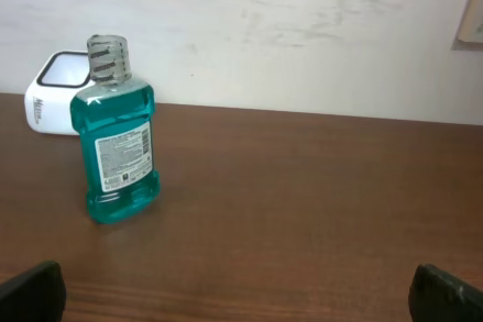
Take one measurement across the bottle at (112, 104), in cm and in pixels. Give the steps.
Real size: about 17.4 cm
Edge pixels: (108, 35), (119, 220)
Size in pixels = sqrt((119 - 108)^2 + (220 - 35)^2) = 185 px
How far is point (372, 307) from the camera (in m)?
0.29
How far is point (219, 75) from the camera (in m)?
0.61
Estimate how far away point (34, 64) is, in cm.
61.5
